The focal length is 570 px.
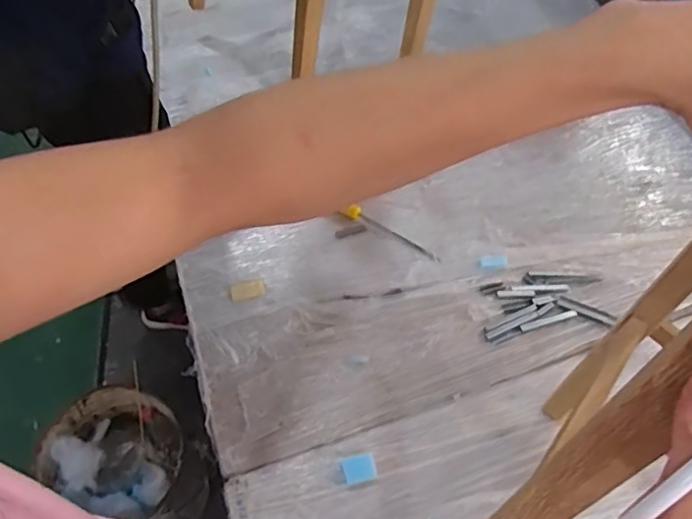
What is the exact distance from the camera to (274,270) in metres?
1.050

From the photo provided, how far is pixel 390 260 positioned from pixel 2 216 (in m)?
0.821

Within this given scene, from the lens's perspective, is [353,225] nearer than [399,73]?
No

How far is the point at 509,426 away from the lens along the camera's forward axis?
0.880m

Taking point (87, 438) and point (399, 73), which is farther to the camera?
point (87, 438)

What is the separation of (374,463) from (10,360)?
3.784ft

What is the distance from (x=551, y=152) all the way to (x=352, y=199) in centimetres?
99.7

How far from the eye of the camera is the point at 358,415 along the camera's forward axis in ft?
2.889

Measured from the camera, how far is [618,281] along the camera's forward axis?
1.015 meters

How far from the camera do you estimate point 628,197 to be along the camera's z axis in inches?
44.34

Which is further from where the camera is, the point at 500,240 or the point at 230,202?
the point at 500,240

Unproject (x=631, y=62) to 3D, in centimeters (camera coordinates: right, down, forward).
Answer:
(11.8, -8.1, 23.4)

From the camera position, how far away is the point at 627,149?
1210 millimetres

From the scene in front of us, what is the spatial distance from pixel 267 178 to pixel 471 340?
71.7 centimetres

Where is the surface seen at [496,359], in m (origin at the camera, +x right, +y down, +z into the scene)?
(0.248, 0.164, 0.933)

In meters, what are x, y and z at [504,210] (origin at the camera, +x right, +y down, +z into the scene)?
(0.310, -0.095, 1.111)

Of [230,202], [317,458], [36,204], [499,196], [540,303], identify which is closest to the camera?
[36,204]

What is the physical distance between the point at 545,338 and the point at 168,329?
1064mm

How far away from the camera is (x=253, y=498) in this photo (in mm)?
819

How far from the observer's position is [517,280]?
3.309 feet

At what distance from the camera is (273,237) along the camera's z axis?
3.549ft

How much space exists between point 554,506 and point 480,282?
0.571 m

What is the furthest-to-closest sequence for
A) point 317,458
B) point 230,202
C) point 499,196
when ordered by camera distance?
point 499,196, point 317,458, point 230,202
